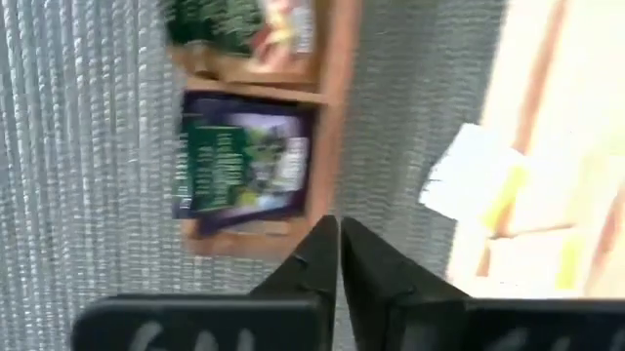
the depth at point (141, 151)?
20.2 cm
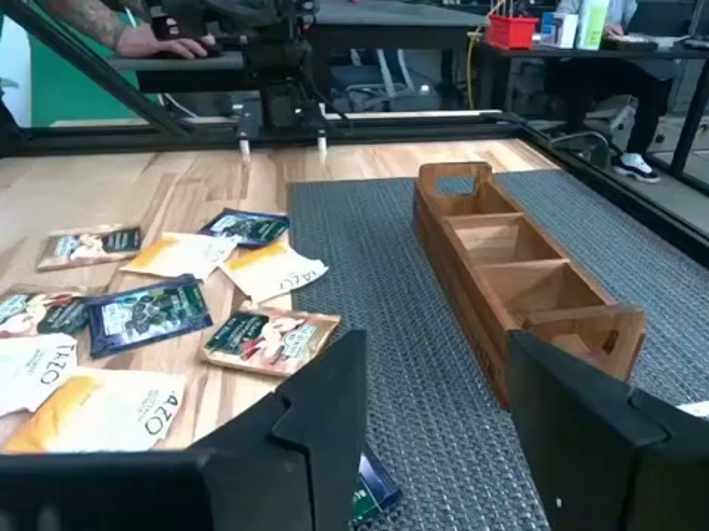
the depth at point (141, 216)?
50.5 cm
